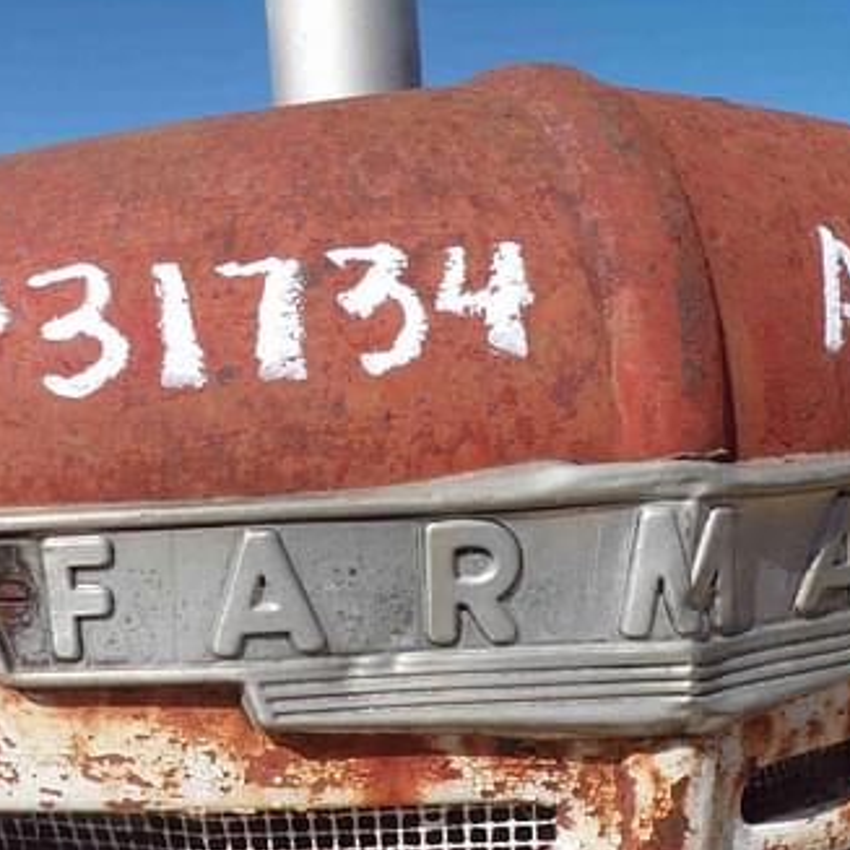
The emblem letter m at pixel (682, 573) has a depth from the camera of 0.757 m.
